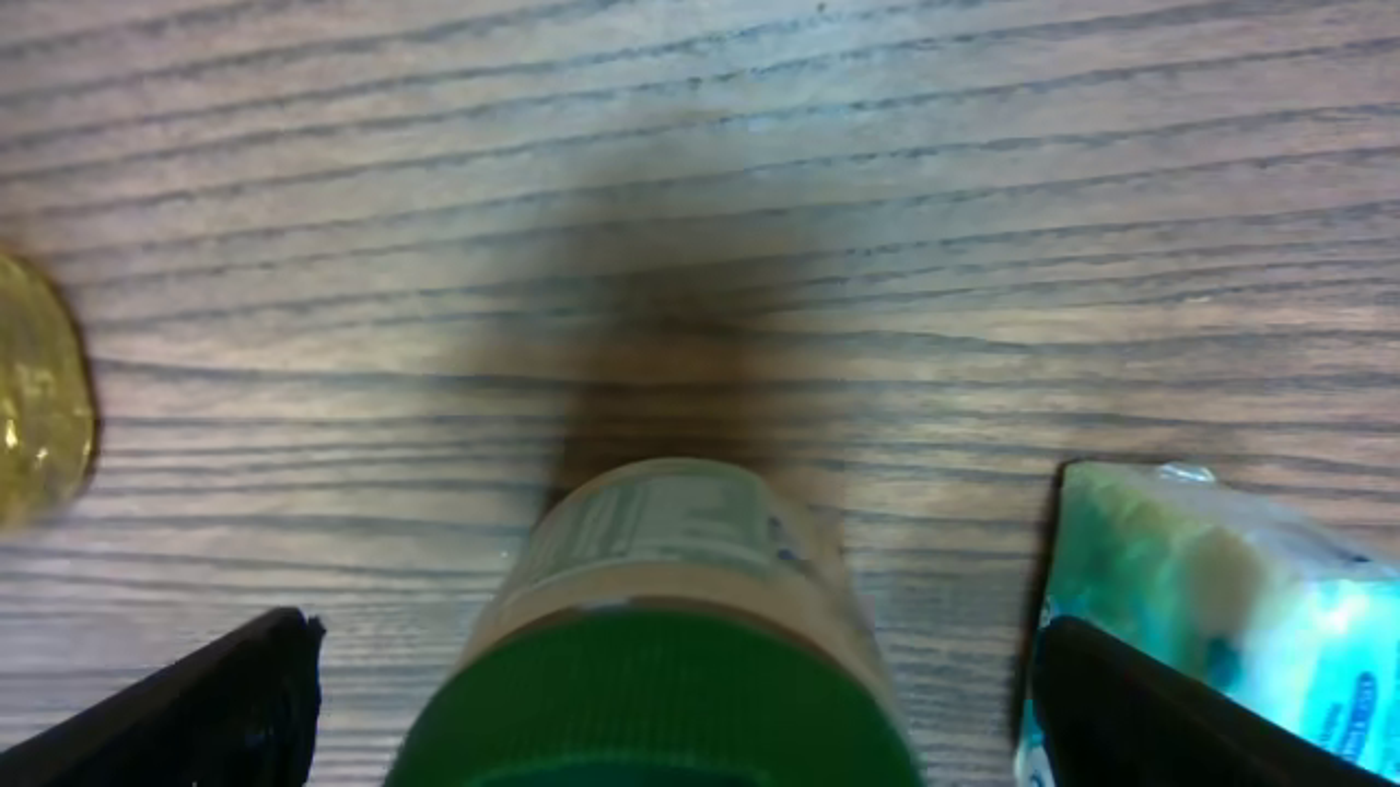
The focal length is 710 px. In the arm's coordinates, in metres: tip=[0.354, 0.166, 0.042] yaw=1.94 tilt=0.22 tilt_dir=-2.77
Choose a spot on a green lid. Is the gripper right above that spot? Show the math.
Green lid: pixel (670, 659)
Where the gripper would land: (694, 513)
Gap right in the picture ≈ -0.002 m
Gap up in the picture ≈ 0.015 m, after correcting for the viewing angle (in raw pixels, the point is below the landing spot)
Picture right, in the arm's axes = (cos(yaw), sin(yaw)) = (cos(1.94), sin(1.94)) = (-0.361, 0.933)
Picture up, in the arm's axes = (-sin(yaw), cos(yaw)) = (-0.933, -0.361)
Move = gap right × picture right + gap up × picture up = -0.002 × (-0.361, 0.933) + 0.015 × (-0.933, -0.361) = (-0.013, -0.007) m
Goal = tip + move = (0.354, 0.166) + (-0.013, -0.007) = (0.341, 0.159) m
Length of the move = √((-0.013)² + (-0.007)²) = 0.015 m
Lined up (within 0.02 m)? 0.015 < 0.02, so yes
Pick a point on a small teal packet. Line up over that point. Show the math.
Small teal packet: pixel (1223, 591)
Where the gripper would land: (694, 513)
Gap right in the picture ≈ 0.075 m
Gap up in the picture ≈ 0.006 m, after correcting for the viewing angle (in raw pixels, the point is below the landing spot)
Picture right, in the arm's axes = (cos(yaw), sin(yaw)) = (cos(1.94), sin(1.94)) = (-0.361, 0.933)
Picture up, in the arm's axes = (-sin(yaw), cos(yaw)) = (-0.933, -0.361)
Move = gap right × picture right + gap up × picture up = 0.075 × (-0.361, 0.933) + 0.006 × (-0.933, -0.361) = (-0.033, 0.068) m
Goal = tip + move = (0.354, 0.166) + (-0.033, 0.068) = (0.321, 0.234) m
Length of the move = √((-0.033)² + 0.068²) = 0.076 m
Lined up before the move (within 0.02 m)? 0.076 ≥ 0.02, so no
